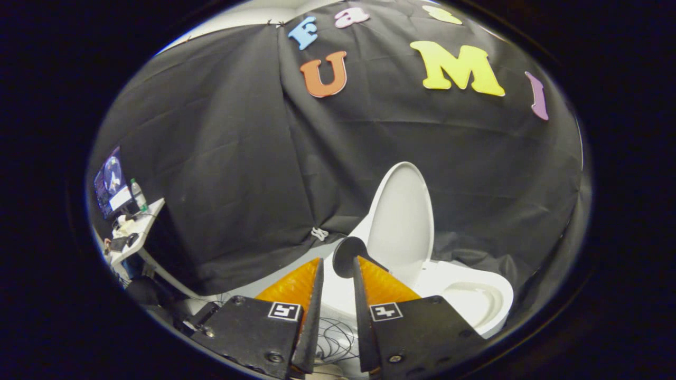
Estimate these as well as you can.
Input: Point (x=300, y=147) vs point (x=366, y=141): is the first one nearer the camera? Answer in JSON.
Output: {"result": false}
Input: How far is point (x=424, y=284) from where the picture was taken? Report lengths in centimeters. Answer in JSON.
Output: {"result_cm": 43.1}
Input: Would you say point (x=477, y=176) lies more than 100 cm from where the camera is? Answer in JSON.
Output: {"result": false}
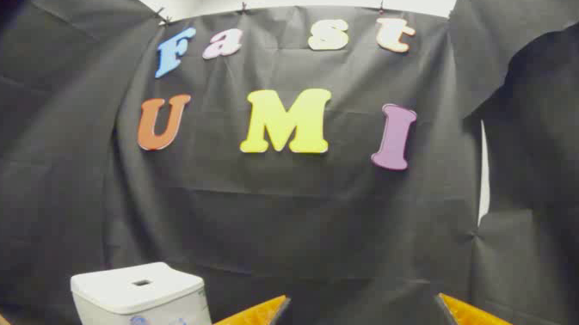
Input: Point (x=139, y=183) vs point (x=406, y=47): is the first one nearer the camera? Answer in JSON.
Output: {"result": false}
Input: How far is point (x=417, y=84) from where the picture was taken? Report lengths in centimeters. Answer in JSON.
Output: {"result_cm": 116.3}
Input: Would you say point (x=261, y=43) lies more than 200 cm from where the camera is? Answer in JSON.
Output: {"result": false}
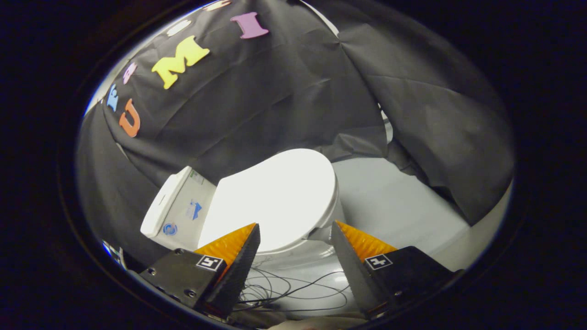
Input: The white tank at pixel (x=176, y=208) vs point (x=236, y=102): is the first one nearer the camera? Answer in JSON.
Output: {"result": true}
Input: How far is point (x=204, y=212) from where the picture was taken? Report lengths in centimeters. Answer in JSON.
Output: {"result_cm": 46.2}
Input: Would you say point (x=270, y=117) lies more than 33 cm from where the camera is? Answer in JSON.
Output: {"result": true}
